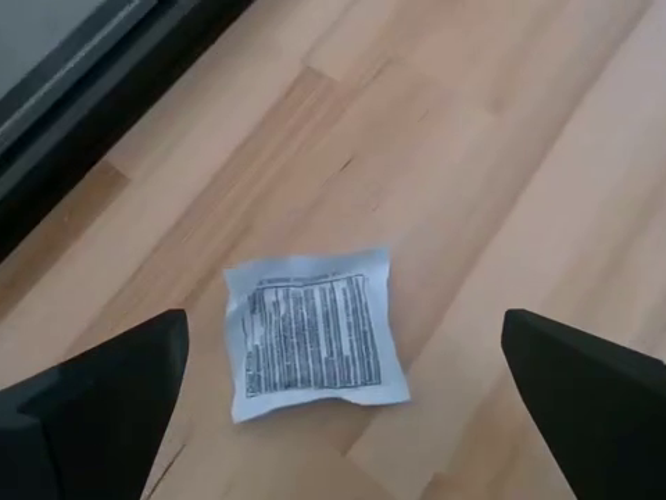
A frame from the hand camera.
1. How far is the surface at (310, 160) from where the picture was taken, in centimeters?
It's roughly 15.6 centimeters from the lens.
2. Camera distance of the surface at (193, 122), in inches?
About 6.4 inches from the camera.
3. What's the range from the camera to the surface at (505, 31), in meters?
Looks like 0.173 meters.
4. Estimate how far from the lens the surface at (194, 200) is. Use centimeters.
15.2 centimeters from the camera.
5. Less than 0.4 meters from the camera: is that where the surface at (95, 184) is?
yep
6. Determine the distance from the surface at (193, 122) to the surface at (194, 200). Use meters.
Close to 0.031 meters.
